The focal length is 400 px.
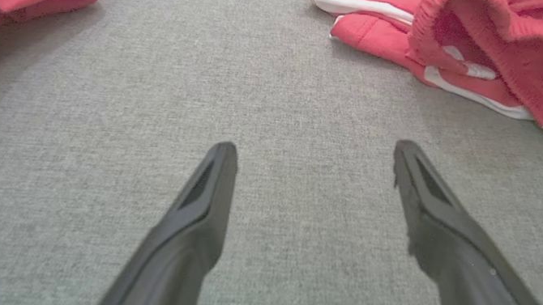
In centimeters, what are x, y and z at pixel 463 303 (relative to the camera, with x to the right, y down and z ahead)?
(3.3, 2.6, 6.7)

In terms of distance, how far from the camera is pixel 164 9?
0.263 metres

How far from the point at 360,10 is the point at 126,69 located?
0.147 meters

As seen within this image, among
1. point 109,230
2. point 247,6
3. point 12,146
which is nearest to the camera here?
point 109,230

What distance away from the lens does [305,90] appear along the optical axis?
0.210 metres

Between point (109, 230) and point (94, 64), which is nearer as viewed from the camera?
point (109, 230)

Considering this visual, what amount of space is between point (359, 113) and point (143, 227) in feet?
0.371

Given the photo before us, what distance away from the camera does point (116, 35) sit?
0.235 meters

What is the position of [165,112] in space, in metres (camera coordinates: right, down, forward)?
(-0.049, -0.019, 0.192)

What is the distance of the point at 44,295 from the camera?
136 millimetres

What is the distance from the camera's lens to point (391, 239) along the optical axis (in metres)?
0.153

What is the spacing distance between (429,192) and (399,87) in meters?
0.141

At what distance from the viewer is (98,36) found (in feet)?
0.763

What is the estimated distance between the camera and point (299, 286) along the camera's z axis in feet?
0.462

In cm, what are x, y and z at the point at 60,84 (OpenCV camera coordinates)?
(-10.2, -3.3, 20.0)

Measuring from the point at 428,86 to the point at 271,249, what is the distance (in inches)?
5.35

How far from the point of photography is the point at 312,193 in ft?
0.541

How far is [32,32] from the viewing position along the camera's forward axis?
0.231 meters

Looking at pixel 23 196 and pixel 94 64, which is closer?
pixel 23 196

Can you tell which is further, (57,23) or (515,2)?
(57,23)

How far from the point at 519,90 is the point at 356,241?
12.0 cm

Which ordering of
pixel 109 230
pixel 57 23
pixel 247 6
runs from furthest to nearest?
pixel 247 6 > pixel 57 23 > pixel 109 230

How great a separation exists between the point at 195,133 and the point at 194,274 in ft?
0.361
